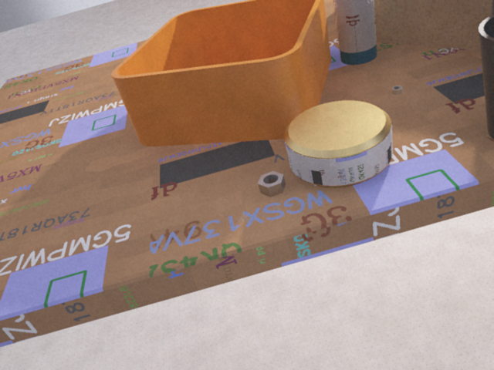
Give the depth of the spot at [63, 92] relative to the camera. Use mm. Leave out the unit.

687

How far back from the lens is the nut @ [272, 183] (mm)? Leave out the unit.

361

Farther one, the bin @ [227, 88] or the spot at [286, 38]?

spot at [286, 38]

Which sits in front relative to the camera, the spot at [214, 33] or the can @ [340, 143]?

can @ [340, 143]

